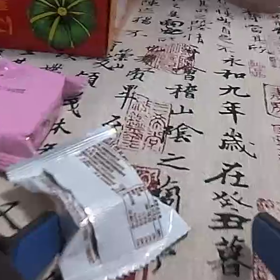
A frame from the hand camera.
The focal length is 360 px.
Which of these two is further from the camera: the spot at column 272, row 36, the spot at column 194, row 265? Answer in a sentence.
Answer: Of the spot at column 272, row 36 and the spot at column 194, row 265, the one farther from the camera is the spot at column 272, row 36.
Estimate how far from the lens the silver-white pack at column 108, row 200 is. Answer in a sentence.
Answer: The camera is separated from the silver-white pack at column 108, row 200 by 154 millimetres.
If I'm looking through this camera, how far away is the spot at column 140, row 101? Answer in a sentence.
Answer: The estimated depth of the spot at column 140, row 101 from the camera is 247 millimetres.
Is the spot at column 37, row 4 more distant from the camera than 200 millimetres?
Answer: Yes.
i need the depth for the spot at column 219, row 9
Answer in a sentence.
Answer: From the look of it, the spot at column 219, row 9 is 401 millimetres from the camera.
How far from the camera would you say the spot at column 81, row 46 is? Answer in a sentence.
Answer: The photo places the spot at column 81, row 46 at a depth of 287 millimetres.
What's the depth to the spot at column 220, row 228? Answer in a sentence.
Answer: From the viewpoint of this photo, the spot at column 220, row 228 is 171 millimetres away.
